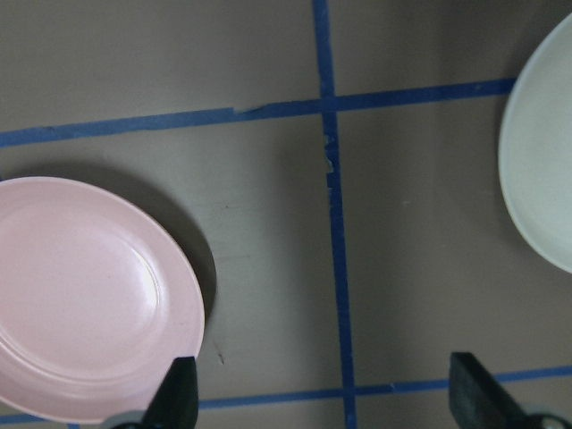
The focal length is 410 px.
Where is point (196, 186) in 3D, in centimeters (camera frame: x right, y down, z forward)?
(-6.6, -2.1, 29.8)

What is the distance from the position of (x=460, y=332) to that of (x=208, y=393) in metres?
0.218

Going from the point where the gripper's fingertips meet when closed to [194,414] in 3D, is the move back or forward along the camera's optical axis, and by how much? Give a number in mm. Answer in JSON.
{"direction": "back", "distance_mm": 19}

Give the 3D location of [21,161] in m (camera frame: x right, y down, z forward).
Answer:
(-0.188, -0.039, 0.290)

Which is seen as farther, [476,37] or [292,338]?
[292,338]

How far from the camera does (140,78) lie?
0.274 m

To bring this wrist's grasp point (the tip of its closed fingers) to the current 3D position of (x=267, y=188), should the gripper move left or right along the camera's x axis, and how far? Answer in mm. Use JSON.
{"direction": "left", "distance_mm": 27}

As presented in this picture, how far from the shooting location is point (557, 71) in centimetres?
26.6

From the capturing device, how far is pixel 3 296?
319 millimetres

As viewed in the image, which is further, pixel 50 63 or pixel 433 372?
pixel 433 372

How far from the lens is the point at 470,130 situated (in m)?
0.288

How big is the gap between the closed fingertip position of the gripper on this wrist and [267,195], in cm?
16.0

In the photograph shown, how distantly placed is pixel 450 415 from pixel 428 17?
0.324 meters

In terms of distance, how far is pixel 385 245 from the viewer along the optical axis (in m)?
0.314

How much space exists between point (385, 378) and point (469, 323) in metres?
0.084

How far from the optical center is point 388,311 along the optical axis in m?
0.332

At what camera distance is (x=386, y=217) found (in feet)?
1.009

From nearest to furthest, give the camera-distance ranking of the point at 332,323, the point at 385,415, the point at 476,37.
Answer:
the point at 476,37, the point at 332,323, the point at 385,415

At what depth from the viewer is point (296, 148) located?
0.290 meters

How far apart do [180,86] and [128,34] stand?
0.044 m

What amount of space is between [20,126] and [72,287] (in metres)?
0.123

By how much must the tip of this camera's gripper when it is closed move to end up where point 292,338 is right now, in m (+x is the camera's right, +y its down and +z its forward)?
(-0.009, 0.042, 0.179)

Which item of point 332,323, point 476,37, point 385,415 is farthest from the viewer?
point 385,415

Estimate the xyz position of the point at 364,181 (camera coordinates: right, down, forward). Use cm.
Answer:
(5.5, -2.5, 29.9)

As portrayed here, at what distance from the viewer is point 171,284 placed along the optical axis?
0.316m

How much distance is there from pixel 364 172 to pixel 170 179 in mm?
139

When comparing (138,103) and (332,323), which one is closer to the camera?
(138,103)
